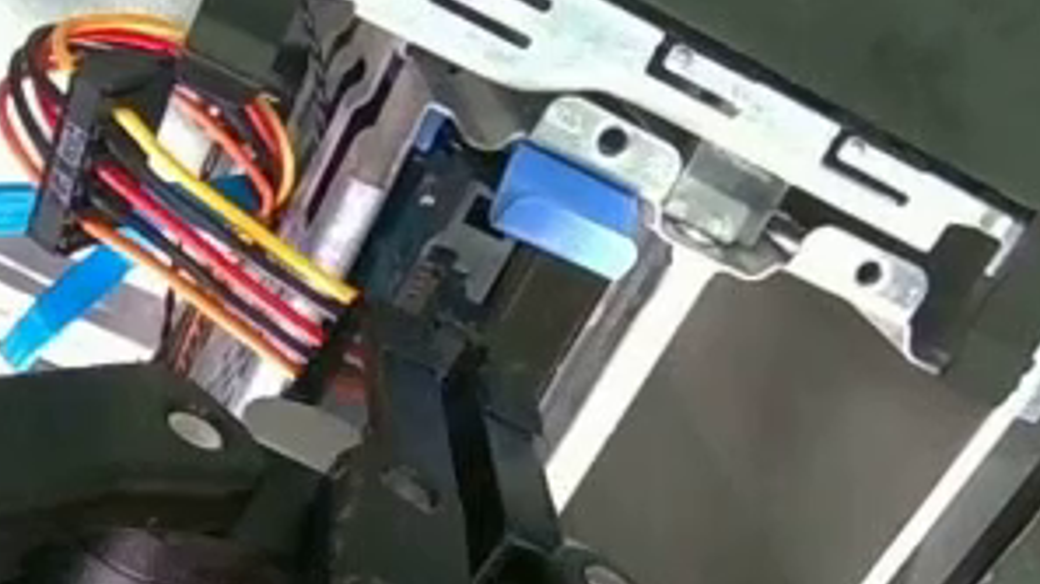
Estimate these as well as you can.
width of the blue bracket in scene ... 1.0 centimeters
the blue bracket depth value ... 15.5 centimeters
